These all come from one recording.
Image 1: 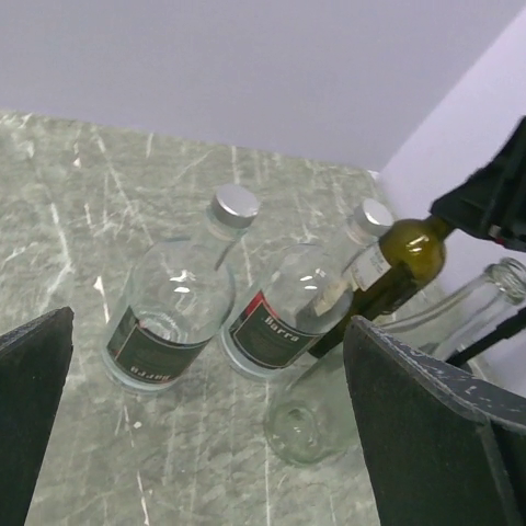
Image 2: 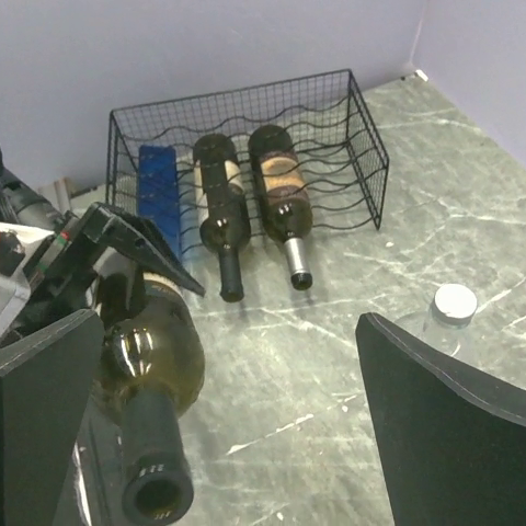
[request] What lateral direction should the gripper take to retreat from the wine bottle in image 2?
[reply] right
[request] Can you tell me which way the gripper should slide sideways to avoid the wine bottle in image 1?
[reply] left
